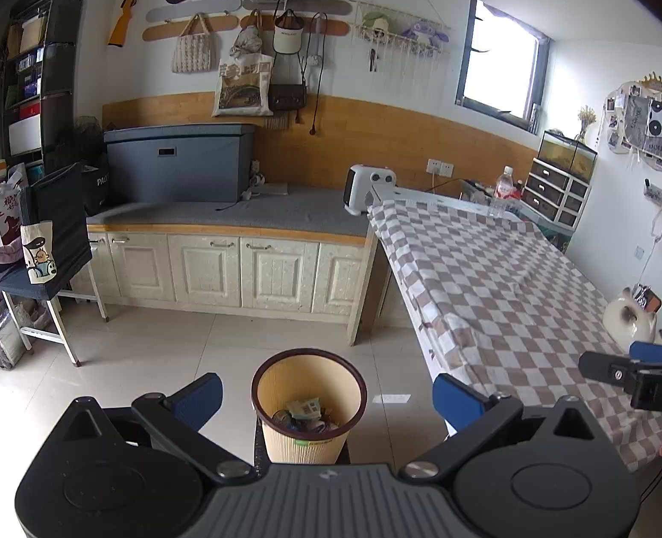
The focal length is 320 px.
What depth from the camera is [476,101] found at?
1.61m

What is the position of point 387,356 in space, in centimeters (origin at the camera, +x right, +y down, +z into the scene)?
(26.7, 40.7, 144.0)

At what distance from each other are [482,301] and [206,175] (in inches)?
50.28

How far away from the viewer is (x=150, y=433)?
71 millimetres

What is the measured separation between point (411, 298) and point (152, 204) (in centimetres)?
132.5

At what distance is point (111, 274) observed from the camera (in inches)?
53.63

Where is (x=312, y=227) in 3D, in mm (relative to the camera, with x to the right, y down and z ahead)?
(-74, -169, 1307)

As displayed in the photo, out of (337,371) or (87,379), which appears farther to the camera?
(87,379)

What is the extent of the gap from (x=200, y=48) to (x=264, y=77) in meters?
0.42

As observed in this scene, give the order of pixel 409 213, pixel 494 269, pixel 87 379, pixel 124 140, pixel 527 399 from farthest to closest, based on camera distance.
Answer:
pixel 124 140, pixel 87 379, pixel 409 213, pixel 494 269, pixel 527 399

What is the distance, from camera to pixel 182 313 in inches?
59.15

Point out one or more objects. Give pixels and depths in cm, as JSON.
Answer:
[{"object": "cream cabinets", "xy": [226, 268], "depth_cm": 139.9}, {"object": "folding chair", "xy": [60, 263], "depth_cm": 93.0}]

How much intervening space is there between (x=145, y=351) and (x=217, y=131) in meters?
1.04

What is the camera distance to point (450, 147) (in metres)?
1.71

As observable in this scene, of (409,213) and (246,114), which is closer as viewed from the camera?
(409,213)

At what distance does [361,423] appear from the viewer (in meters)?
1.10

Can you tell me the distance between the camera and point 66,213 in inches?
36.84

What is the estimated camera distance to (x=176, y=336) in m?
1.35
